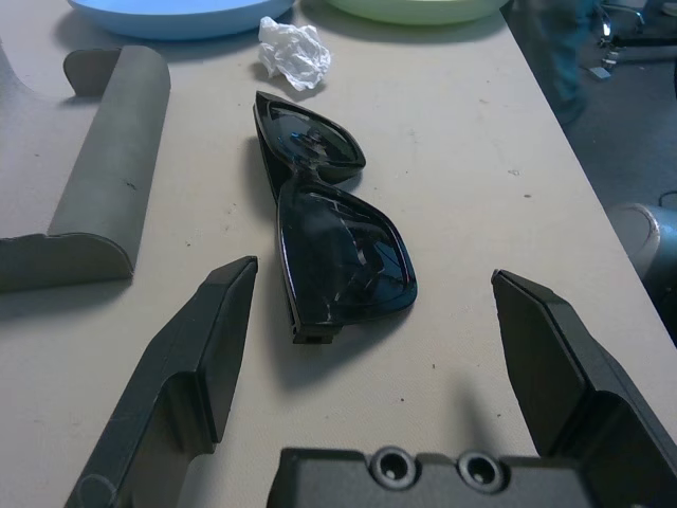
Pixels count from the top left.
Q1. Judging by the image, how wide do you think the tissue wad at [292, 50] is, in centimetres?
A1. Probably around 3.3 centimetres.

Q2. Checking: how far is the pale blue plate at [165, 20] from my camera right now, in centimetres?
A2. The depth is 28.5 centimetres.

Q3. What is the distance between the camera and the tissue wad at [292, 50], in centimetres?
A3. The tissue wad at [292, 50] sits about 26.4 centimetres away.

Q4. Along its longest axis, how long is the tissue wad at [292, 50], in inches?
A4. It measures roughly 1.9 inches.

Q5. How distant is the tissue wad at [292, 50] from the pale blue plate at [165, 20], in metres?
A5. It comes to 0.098 metres.

